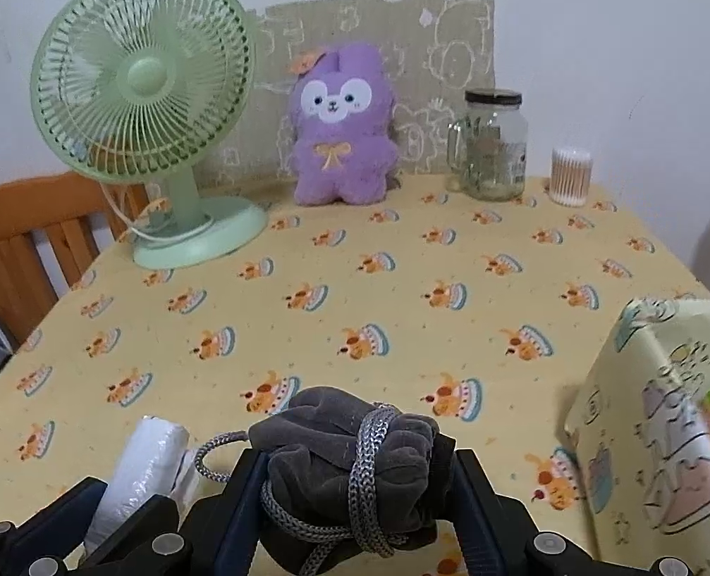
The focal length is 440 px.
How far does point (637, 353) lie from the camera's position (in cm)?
14.1

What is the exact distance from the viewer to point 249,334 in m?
0.332

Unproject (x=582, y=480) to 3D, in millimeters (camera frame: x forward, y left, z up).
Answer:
(191, -122, -98)

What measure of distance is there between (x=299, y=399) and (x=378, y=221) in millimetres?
380

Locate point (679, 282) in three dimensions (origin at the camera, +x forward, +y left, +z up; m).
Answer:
(0.347, -0.322, 0.018)

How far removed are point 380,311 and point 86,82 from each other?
0.329 m

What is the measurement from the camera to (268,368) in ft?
0.966

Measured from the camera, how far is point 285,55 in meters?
0.552

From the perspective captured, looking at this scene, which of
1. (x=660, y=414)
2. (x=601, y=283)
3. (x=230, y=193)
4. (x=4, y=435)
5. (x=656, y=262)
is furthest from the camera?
(x=230, y=193)

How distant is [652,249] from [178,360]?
49.0cm

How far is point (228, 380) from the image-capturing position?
0.942 ft

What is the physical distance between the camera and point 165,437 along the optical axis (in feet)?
0.465

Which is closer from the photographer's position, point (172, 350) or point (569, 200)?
point (172, 350)

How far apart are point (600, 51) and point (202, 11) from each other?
21.14 inches

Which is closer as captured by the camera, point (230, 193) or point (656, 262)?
point (656, 262)

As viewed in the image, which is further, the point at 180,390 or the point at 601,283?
the point at 601,283

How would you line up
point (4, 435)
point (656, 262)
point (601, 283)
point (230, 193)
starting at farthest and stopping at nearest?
1. point (230, 193)
2. point (656, 262)
3. point (601, 283)
4. point (4, 435)

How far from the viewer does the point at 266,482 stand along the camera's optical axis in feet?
0.351

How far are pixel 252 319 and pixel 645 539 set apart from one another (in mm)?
310

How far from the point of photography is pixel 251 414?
258mm

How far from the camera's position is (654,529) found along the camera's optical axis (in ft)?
0.349

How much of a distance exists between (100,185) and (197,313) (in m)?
0.424

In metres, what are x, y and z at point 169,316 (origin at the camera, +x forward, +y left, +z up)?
(0.365, 0.166, -0.022)
